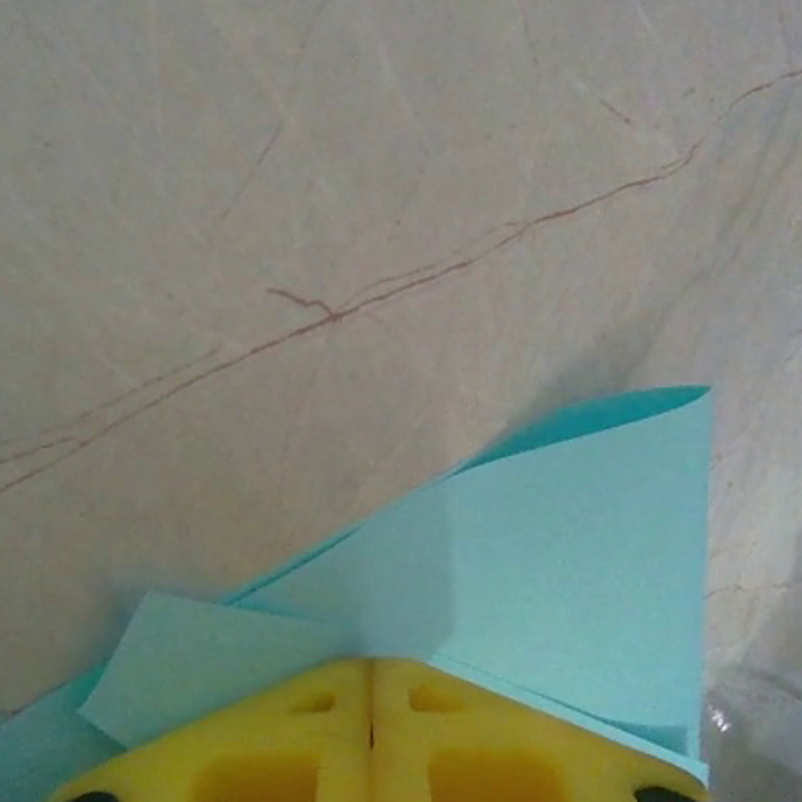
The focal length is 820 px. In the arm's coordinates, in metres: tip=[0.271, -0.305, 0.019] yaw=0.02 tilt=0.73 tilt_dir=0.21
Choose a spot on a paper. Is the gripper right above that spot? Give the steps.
Paper: at (563, 548)
Spot straight below the gripper: (357, 694)
Gap right in the picture ≈ 0.030 m
Gap up in the picture ≈ 0.011 m
Picture right, in the arm's axes = (cos(yaw), sin(yaw)) = (cos(0.02), sin(0.02)) = (1.000, 0.020)
Picture up, in the arm's axes = (-sin(yaw), cos(yaw)) = (-0.020, 1.000)
Move = gap right × picture right + gap up × picture up = 0.030 × (1.000, 0.020) + 0.011 × (-0.020, 1.000) = (0.030, 0.012) m
Target = tip + move = (0.271, -0.305) + (0.030, 0.012) = (0.301, -0.293) m
Distance to move = √(0.030² + 0.012²) = 0.032 m
Lined up (within 0.02 m)? 0.032 ≥ 0.02, so no
